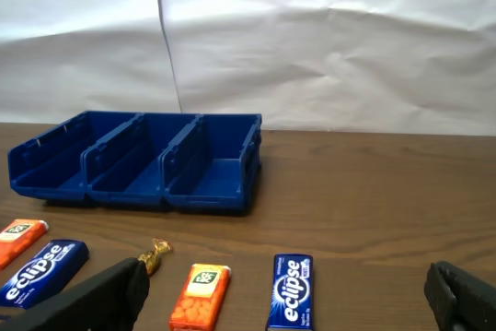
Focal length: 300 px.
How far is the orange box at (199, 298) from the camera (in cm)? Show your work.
Real span ≈ 3.8 cm
Opposite edges: (181, 293), (220, 305)
Span in pixels = √((220 - 181)² + (305 - 293)²) = 41 px
Depth = focal length × real span / span in pixels = 300 × 3.8 / 41 = 27.8 cm
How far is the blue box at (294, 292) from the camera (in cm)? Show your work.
Real span ≈ 3.4 cm
Opposite edges: (272, 292), (312, 292)
Span in pixels = 312 - 272 = 40 px
Depth = focal length × real span / span in pixels = 300 × 3.4 / 40 = 25.5 cm
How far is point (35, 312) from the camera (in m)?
0.061
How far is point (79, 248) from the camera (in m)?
0.313
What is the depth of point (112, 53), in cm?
57.4
